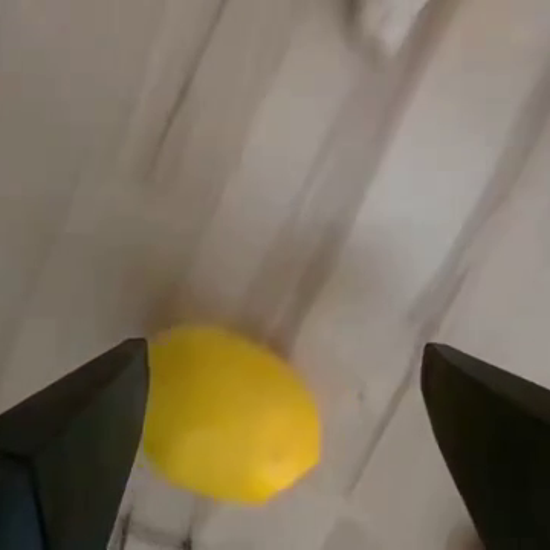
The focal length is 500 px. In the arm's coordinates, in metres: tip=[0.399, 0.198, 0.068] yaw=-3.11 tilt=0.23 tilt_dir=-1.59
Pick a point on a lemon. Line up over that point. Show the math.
Lemon: pixel (229, 413)
Spot straight below the gripper: (273, 304)
Offset right in the picture ≈ -0.015 m
Offset up in the picture ≈ -0.024 m
Picture right, in the arm's axes = (cos(yaw), sin(yaw)) = (cos(-3.11), sin(-3.11)) = (-1.000, -0.032)
Picture up, in the arm's axes = (-sin(yaw), cos(yaw)) = (0.032, -1.000)
Move = offset right × picture right + offset up × picture up = -0.015 × (-1.000, -0.032) + (-0.024) × (0.032, -1.000) = (0.014, 0.024) m
Target = tip + move = (0.399, 0.198) + (0.014, 0.024) = (0.413, 0.222) m
Distance to move = √(0.014² + 0.024²) = 0.028 m
Lined up before the move (within 0.02 m)? 0.028 ≥ 0.02, so no
